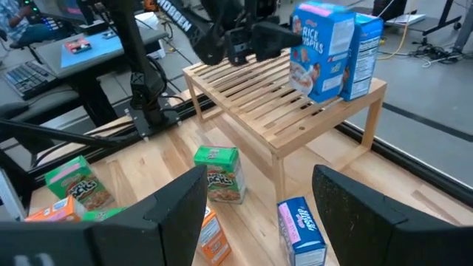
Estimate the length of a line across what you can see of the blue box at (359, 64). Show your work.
Actual size ≈ 12.4 cm
Opposite edges: (352, 99), (371, 16)
Size in the image = √((371 - 352)² + (99 - 16)²) = 85 px
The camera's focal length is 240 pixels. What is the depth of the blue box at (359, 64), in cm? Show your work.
Distance from the camera = focal length × actual size / size in the image = 240 × 12.4 / 85 = 35.0 cm
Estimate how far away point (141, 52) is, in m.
0.589
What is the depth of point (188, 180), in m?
0.085
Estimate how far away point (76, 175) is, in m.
0.466
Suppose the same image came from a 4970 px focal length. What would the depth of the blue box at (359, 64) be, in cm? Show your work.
Distance from the camera = focal length × actual size / size in the image = 4970 × 12.4 / 85 = 725.0 cm
